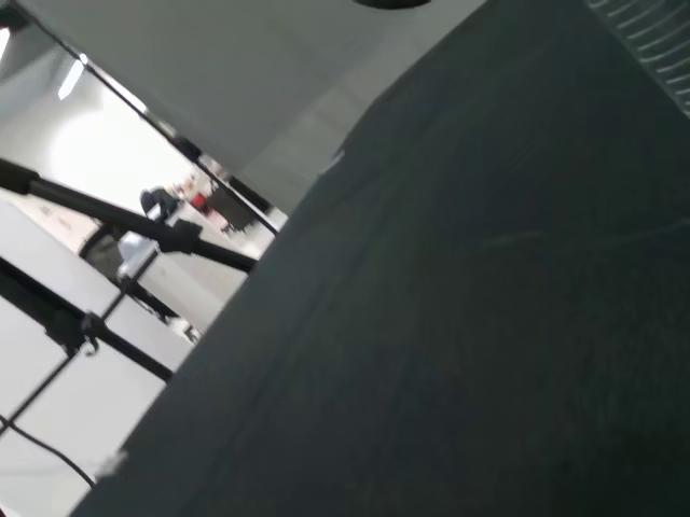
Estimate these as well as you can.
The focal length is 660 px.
Quick one: depth of the spot at 222,85? (Unit: metres) Number only.

1.246

From where the camera sits, does the spot at 299,178 lie nearer than the spot at 428,107?

no

How far are the spot at 404,400 and the spot at 222,85 from each other? (Unit: metres) Number only.

1.109

Give an estimate of the distance between the spot at 428,107 and the spot at 375,446. (Unit: metres) Number only.

0.399

How far does the spot at 515,88 lie from the point of view of this shot? (Unit: metres) Number only.

0.408

Which one is closer to the lens, the spot at 404,400 or the spot at 596,56, in this image?

spot at 404,400

What's the length of the vector from the spot at 515,88 to the spot at 596,56? (Unit: metres) Number only.

0.073

